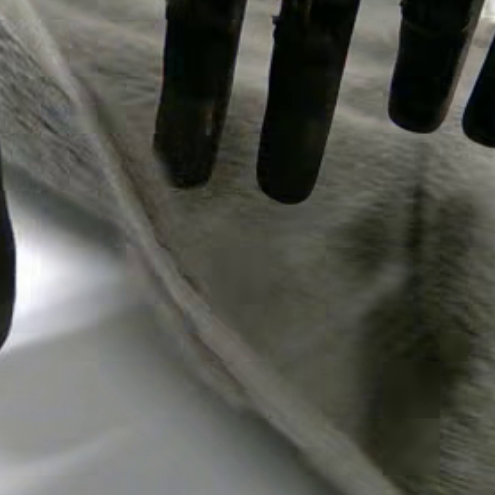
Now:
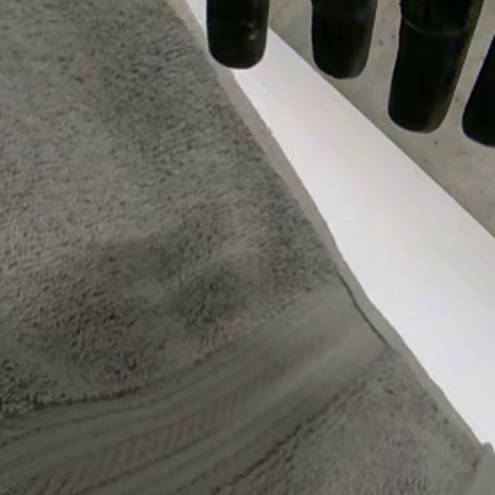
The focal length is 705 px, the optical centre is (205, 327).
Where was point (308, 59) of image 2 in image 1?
out of view
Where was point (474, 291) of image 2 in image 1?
out of view
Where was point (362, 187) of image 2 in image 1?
out of view
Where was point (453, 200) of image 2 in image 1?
out of view
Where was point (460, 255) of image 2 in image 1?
out of view
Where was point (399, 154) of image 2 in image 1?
out of view
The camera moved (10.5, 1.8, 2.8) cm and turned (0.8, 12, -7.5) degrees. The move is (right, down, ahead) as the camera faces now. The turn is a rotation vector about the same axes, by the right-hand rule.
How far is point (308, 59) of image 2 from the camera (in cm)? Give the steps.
Match in image 1: out of view, so can't triangulate
Estimated depth ≈ 66.1 cm
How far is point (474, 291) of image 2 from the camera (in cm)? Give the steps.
Match in image 1: out of view, so can't triangulate
Estimated depth ≈ 49.9 cm
